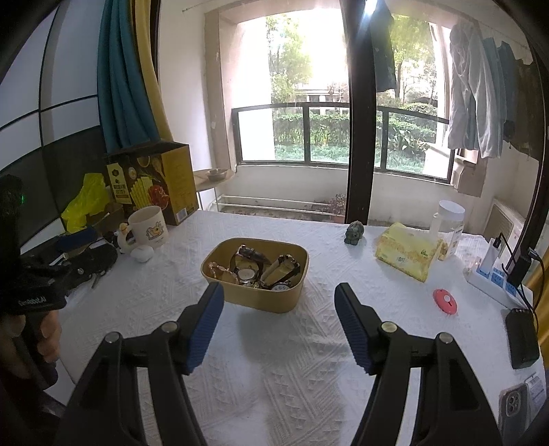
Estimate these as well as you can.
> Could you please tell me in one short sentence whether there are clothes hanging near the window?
Yes, some clothes are hanging at the upper right by the window.
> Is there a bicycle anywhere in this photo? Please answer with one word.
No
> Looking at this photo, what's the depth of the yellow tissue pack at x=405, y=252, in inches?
13.2
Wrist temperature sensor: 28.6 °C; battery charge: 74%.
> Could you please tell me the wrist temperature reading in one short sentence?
The wrist temperature reading is 28.6 °C.
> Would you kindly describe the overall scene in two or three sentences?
A pale tabletop holds a tan bin with several items inside, along with a mug, a clear container, a yellow packet and a small red round object. Two dark gripper fingers reach in from the bottom edge. Behind the table, large windows look out onto greenery, with curtains on the left and hanging clothes on the right.
